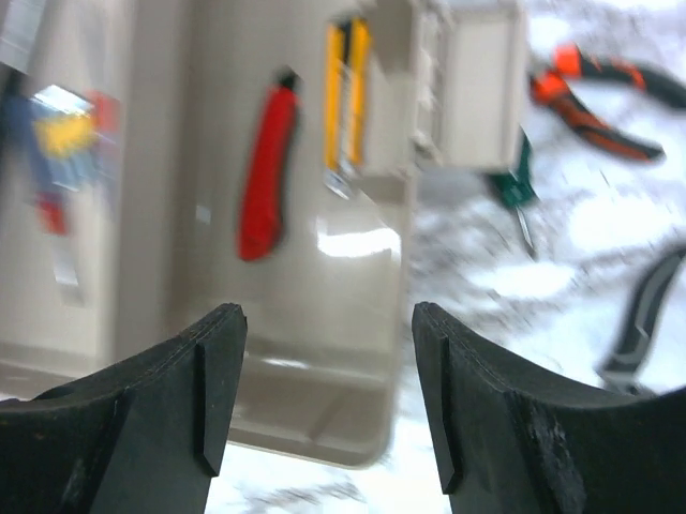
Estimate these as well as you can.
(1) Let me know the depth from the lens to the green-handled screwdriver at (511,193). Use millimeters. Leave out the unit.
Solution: 289
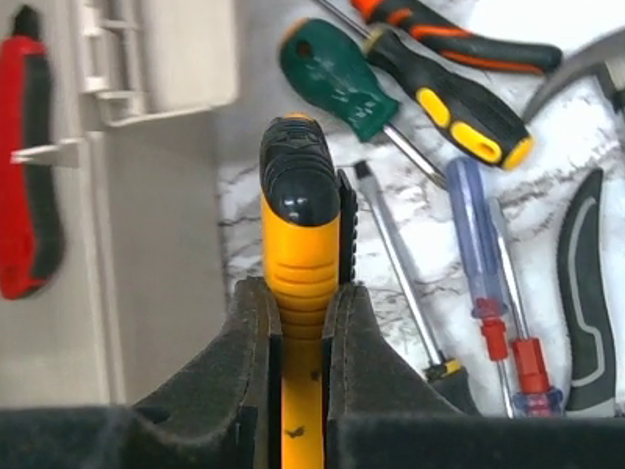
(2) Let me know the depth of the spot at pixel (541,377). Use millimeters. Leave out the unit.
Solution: 250
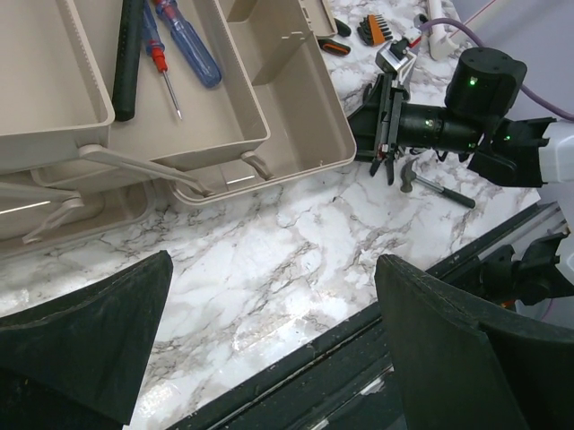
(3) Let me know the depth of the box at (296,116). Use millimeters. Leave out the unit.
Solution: 471
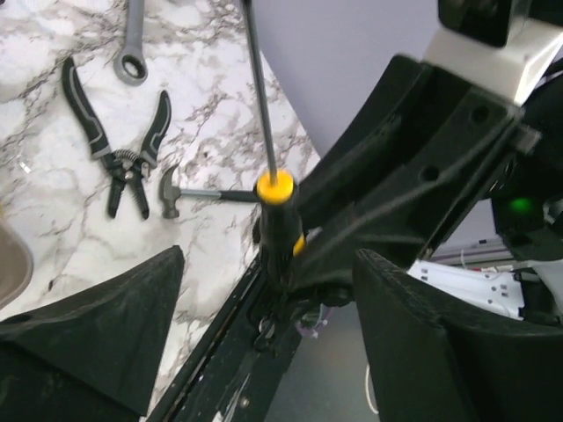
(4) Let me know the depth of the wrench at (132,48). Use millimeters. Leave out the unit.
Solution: 396
